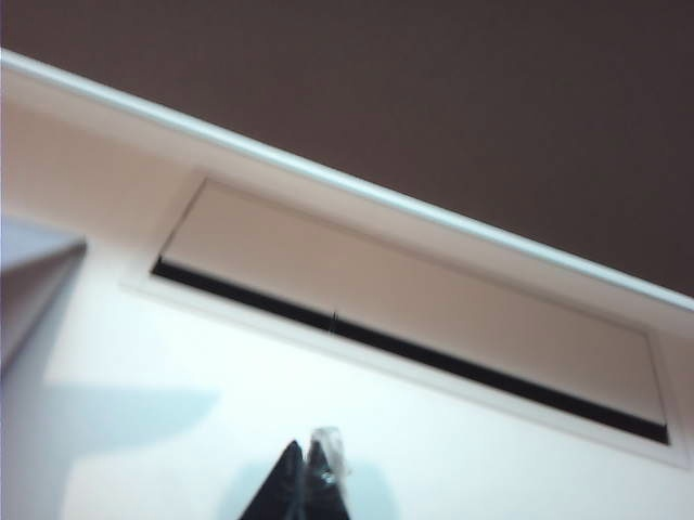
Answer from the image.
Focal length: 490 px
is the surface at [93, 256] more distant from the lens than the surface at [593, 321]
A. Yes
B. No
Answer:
B.
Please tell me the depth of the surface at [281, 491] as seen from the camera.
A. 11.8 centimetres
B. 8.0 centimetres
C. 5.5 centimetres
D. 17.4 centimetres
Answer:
B.
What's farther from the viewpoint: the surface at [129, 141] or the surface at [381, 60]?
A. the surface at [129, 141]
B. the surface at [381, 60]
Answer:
A.
